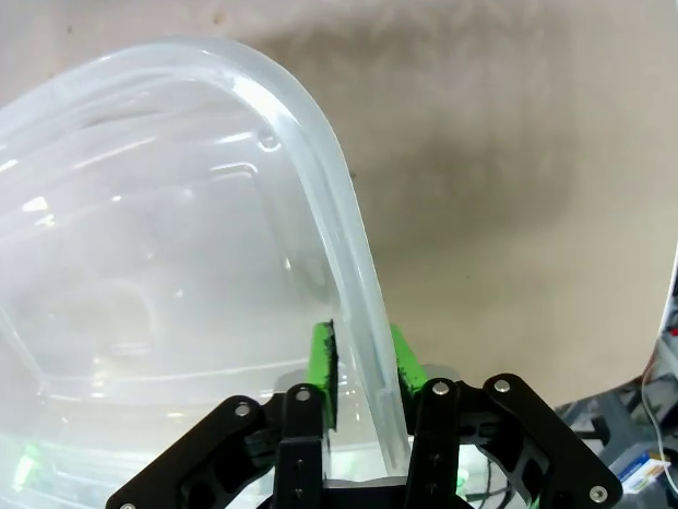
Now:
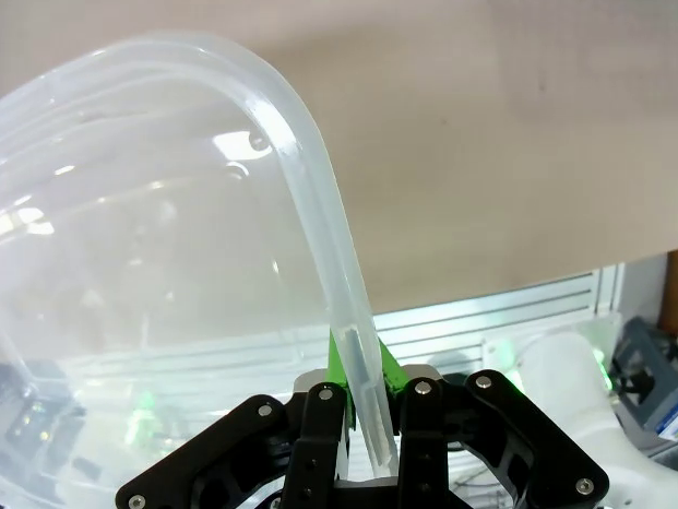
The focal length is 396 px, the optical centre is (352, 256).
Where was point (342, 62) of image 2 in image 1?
out of view
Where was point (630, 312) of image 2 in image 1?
hidden
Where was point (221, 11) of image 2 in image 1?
out of view
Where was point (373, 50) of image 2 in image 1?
out of view
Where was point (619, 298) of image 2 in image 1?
hidden
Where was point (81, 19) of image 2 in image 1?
out of view
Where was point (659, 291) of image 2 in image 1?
hidden
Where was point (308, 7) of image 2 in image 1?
out of view
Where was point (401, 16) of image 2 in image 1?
out of view
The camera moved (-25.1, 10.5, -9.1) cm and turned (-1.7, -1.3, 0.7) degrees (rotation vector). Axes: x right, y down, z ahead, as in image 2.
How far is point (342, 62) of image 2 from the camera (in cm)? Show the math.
Match in image 1: out of view, so can't triangulate
Estimated depth ≈ 27.2 cm
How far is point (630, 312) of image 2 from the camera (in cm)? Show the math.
Match in image 1: hidden, so can't triangulate
Estimated depth ≈ 139.9 cm
